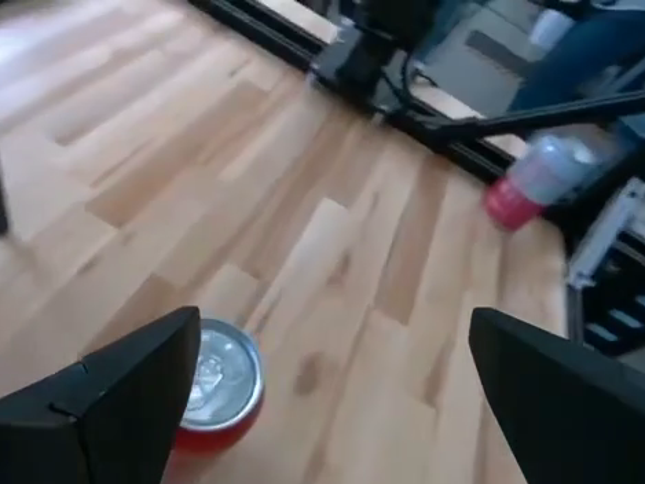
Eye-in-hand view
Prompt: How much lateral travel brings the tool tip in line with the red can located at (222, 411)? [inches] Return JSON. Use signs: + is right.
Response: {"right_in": -1.8}

